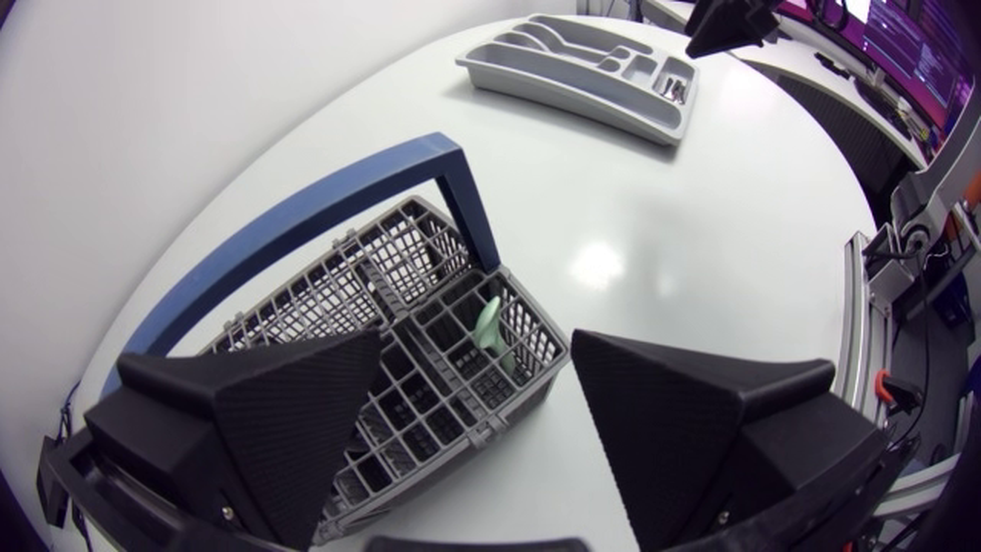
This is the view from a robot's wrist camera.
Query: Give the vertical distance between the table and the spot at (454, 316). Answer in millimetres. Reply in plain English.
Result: The spot at (454, 316) is 122 millimeters above the table.
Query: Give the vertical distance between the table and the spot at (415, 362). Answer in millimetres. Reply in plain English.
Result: Measured up from the table, the spot at (415, 362) is at 119 millimeters.
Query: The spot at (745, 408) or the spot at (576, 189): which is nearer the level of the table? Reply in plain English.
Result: The one that's lower is the spot at (576, 189).
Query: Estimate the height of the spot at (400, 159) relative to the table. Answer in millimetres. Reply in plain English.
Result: Measured up from the table, the spot at (400, 159) is at 210 millimeters.
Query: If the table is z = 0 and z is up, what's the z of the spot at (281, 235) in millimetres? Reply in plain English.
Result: The spot at (281, 235) is 216 millimeters above the table.
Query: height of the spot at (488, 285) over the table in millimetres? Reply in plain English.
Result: The spot at (488, 285) is 118 millimeters above the table.
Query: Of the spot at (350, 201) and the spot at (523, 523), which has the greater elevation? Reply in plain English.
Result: The one that's higher is the spot at (350, 201).
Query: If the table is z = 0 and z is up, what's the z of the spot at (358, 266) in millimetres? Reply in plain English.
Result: Relative to the table, the height of the spot at (358, 266) is 114 millimeters.
